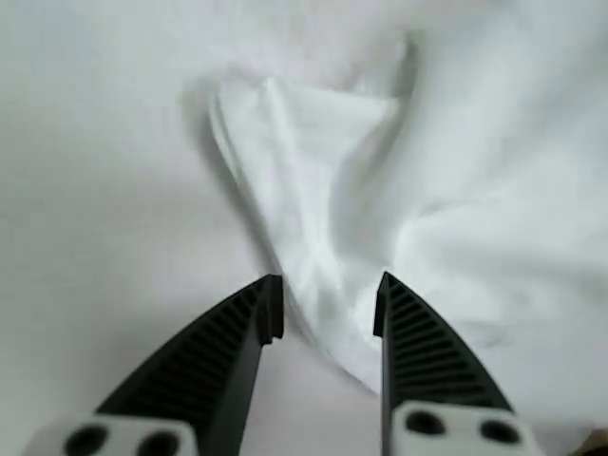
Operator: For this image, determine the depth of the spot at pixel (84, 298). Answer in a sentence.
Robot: The z-distance from the camera to the spot at pixel (84, 298) is 6.8 in.
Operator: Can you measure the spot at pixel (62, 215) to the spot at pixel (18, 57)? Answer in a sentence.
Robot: distance from the spot at pixel (62, 215) to the spot at pixel (18, 57) is roughly 2.1 in
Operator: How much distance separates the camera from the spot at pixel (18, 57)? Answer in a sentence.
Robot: Looking through the camera, the spot at pixel (18, 57) is about 5.1 in away.
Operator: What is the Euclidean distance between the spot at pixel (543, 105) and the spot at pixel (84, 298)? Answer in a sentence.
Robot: The distance of the spot at pixel (543, 105) from the spot at pixel (84, 298) is about 7.3 in.
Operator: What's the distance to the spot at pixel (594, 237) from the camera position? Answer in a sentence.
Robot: Measured from the camera, the spot at pixel (594, 237) is 6.7 in away.
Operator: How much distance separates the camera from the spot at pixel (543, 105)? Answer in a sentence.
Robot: The distance from the camera to the spot at pixel (543, 105) comes out to 6.0 in.
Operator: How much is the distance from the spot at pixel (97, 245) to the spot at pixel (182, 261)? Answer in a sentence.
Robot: The spot at pixel (97, 245) and the spot at pixel (182, 261) are 1.2 in apart.
